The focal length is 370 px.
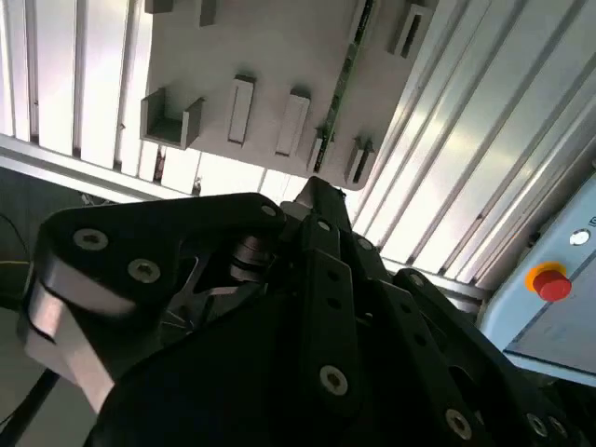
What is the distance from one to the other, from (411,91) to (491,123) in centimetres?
7.8

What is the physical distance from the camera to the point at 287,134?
0.318m

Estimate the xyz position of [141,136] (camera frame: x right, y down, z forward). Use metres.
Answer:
(-0.124, -0.068, 0.293)

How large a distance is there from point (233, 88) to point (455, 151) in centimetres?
20.5

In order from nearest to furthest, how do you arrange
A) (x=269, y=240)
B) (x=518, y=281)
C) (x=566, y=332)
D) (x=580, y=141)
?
(x=269, y=240) → (x=580, y=141) → (x=518, y=281) → (x=566, y=332)

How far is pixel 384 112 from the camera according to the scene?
12.31 inches

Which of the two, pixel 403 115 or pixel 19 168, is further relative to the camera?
pixel 19 168

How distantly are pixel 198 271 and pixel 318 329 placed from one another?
1.62 inches

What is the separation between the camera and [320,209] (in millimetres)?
141

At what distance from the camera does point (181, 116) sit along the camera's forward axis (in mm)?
324

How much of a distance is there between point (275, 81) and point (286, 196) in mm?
112

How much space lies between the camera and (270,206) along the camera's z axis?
0.116 meters

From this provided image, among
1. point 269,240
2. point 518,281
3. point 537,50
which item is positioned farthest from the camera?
point 518,281

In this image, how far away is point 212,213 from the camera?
0.323 feet

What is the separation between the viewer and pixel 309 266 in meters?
0.092

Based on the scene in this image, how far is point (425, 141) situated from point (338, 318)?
290 millimetres

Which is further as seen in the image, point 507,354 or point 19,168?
point 507,354

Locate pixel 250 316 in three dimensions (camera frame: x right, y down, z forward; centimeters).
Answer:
(-1.0, 2.0, 7.8)

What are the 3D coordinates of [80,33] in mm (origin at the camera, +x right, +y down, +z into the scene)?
(-177, -153, 298)

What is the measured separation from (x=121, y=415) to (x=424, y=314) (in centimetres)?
8.5

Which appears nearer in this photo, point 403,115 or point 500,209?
point 403,115

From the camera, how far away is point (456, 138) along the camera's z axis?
1.079ft

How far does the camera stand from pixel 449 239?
1.265ft
